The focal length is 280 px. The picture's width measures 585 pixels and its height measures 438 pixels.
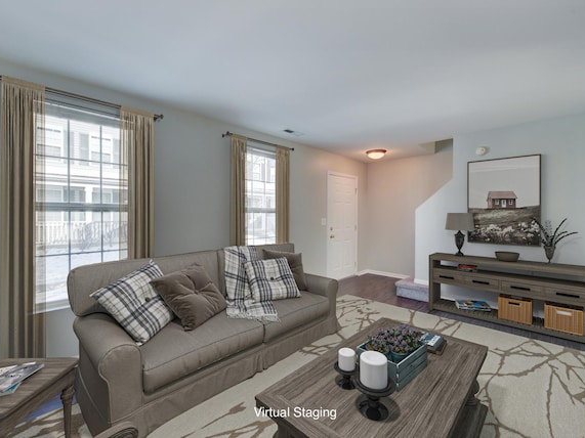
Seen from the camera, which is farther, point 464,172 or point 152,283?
point 464,172

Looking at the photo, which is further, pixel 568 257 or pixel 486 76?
pixel 568 257

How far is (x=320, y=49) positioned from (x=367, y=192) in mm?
4387

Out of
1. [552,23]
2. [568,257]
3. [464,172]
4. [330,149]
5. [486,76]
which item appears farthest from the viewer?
[330,149]

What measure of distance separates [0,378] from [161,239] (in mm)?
1826

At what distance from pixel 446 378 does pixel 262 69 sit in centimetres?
248

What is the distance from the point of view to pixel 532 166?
11.4 ft

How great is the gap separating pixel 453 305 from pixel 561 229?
1.55 m

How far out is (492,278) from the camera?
3.39 metres

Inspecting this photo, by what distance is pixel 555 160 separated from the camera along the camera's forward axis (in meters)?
3.36

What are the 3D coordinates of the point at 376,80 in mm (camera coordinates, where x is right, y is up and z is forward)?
(738, 1219, 2449)

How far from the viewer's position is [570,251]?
329 centimetres

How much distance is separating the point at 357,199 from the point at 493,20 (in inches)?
166

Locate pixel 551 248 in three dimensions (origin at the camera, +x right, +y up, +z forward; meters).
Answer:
(3.03, -0.34, 3.24)

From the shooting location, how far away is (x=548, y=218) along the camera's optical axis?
3411 millimetres

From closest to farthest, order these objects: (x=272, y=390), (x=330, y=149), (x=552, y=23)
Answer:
1. (x=272, y=390)
2. (x=552, y=23)
3. (x=330, y=149)

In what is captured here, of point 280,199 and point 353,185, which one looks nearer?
point 280,199

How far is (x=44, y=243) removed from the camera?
2.31 metres

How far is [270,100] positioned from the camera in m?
2.92

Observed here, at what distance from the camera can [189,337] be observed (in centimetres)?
195

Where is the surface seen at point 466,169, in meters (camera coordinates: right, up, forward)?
(2.50, 0.71, 3.99)

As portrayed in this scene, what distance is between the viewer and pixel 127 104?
9.28 ft

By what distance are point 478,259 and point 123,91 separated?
455 cm
